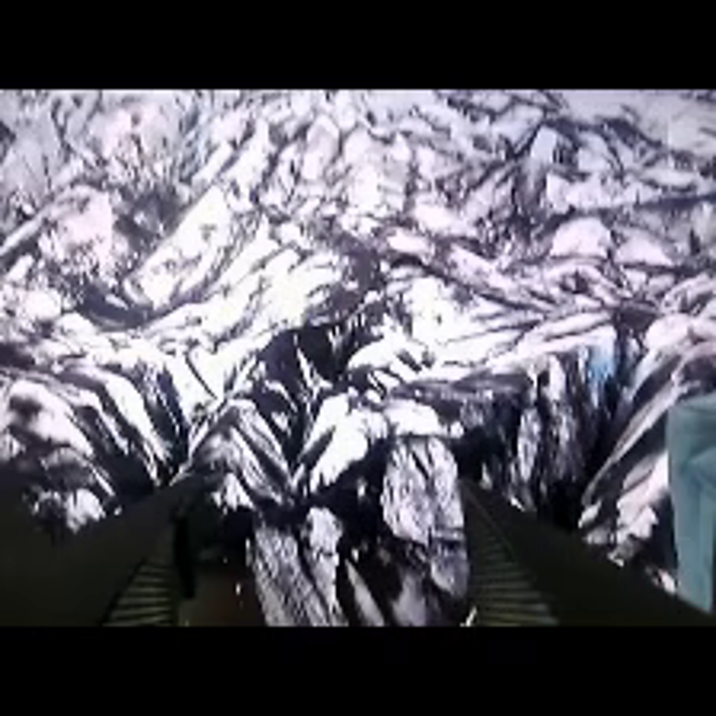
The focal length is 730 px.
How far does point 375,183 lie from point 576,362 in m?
0.215

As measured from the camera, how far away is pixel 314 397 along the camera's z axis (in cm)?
57.0

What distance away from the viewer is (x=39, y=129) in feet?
2.023

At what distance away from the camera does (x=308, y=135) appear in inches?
24.06

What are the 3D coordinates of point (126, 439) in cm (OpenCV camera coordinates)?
(-14.5, 3.3, 57.0)

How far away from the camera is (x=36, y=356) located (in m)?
0.582

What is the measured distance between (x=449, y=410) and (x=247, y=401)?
0.156 m

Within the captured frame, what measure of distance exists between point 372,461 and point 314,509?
0.186ft

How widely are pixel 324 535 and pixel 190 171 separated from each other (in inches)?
12.45

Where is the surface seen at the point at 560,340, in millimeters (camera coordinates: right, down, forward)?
(193, -44, 572)

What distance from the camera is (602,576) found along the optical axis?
85mm

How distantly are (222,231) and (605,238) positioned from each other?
30.8 cm

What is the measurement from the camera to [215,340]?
0.582 metres

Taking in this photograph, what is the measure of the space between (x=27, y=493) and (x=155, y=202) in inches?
9.99

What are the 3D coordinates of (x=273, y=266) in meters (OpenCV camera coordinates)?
(-0.032, -0.104, 0.590)

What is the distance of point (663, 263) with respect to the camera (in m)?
0.582

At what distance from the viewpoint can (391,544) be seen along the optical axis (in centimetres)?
54.8

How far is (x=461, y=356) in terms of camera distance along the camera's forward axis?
0.570m
